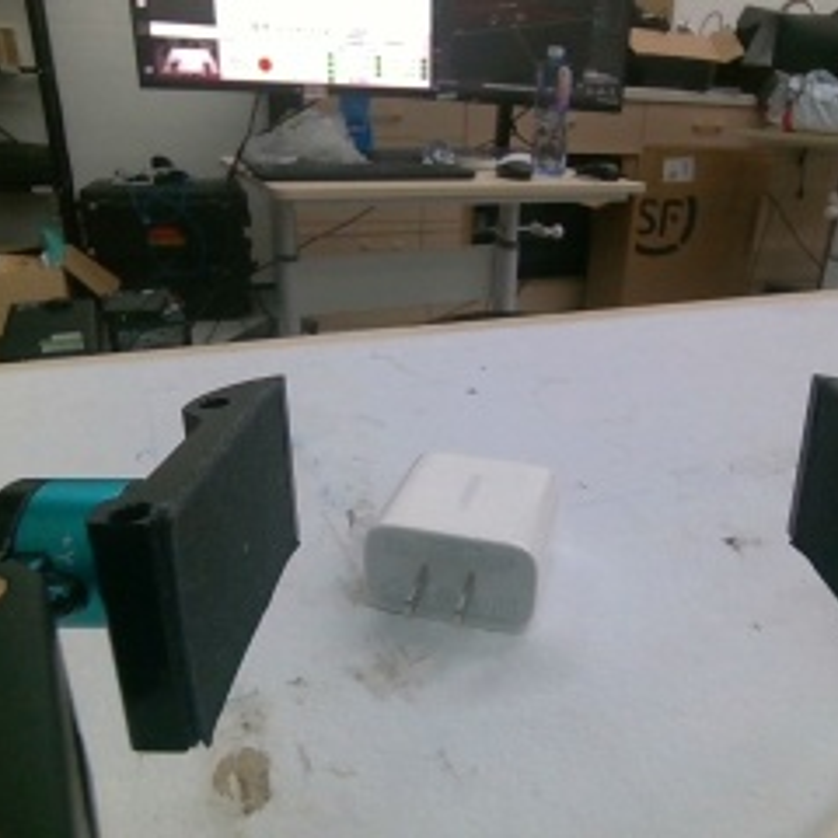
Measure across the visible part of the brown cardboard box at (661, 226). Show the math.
Actual span ~ 61.8 cm
Edge pixels: (595, 226), (759, 226)
Span in the image = 759 - 595 = 164 px
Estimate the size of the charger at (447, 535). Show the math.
Actual span ~ 4.6 cm
Edge pixels: (375, 523), (547, 553)
Span in the image = sqrt((547 - 375)**2 + (553 - 523)**2) = 175 px
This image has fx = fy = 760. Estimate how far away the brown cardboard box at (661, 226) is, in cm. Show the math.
Depth = focal length * actual span / span in the image = 760 * 61.8 / 164 = 286.4 cm
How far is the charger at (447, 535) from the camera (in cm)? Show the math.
Depth = focal length * actual span / span in the image = 760 * 4.6 / 175 = 20.0 cm
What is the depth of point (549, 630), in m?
0.21
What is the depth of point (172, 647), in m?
0.07
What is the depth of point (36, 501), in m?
0.08
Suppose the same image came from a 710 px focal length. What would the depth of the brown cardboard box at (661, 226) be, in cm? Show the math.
Depth = focal length * actual span / span in the image = 710 * 61.8 / 164 = 267.5 cm
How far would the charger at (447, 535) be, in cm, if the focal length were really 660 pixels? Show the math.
Depth = focal length * actual span / span in the image = 660 * 4.6 / 175 = 17.3 cm
